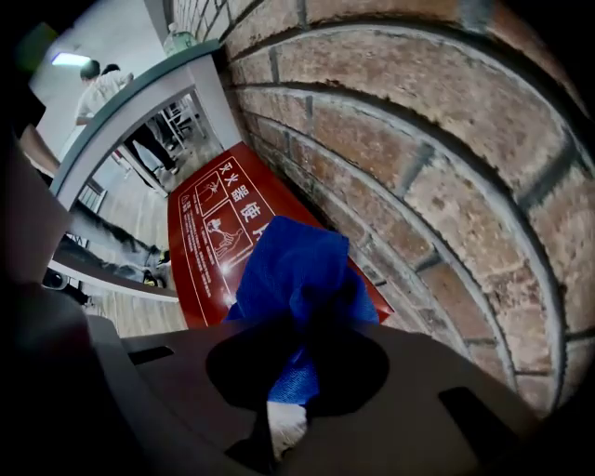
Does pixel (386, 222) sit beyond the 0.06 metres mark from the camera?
yes
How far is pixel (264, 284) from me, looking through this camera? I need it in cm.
Close to 11.1 centimetres.
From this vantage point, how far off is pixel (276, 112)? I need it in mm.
About 165 millimetres from the camera.
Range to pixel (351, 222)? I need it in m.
Close to 0.184 metres.
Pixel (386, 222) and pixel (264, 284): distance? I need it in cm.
It's about 13.0 centimetres.
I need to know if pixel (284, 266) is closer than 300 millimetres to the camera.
yes
